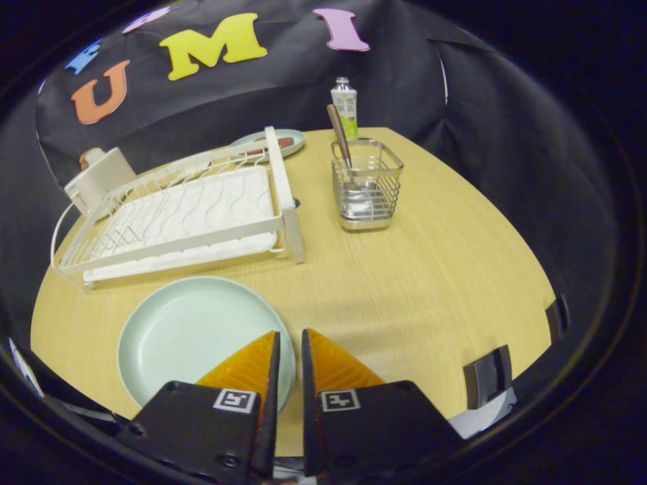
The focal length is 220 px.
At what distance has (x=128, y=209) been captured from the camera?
1.191ft

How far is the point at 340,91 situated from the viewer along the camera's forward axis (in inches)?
14.45

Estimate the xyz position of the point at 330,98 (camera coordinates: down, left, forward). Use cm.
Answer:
(-57.2, -4.8, 59.1)

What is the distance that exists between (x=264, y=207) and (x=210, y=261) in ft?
0.44

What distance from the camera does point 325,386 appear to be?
0.08 m

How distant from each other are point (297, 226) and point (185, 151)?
2.324ft

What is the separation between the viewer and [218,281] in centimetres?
19.9

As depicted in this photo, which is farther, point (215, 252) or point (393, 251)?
point (393, 251)

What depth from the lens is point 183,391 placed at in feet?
0.17

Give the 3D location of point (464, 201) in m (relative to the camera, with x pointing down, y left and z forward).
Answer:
(-0.089, -0.271, 0.341)

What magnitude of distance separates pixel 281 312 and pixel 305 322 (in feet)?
0.09

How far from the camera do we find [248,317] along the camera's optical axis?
0.19 metres

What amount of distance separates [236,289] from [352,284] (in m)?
0.12

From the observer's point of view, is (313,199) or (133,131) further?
(133,131)

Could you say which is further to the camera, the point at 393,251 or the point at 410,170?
the point at 410,170

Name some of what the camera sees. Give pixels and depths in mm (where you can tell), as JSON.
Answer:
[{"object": "wooden table", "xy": [428, 282], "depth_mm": 227}, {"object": "white-and-green bottle", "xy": [344, 107], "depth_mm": 396}, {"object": "wire basket", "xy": [366, 185]}, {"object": "white dish rack", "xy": [180, 215], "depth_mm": 323}, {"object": "small plate", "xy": [294, 147], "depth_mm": 467}, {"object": "pale green plate", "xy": [187, 333], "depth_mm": 175}]

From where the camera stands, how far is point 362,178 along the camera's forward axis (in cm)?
24.5

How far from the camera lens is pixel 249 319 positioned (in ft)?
0.62
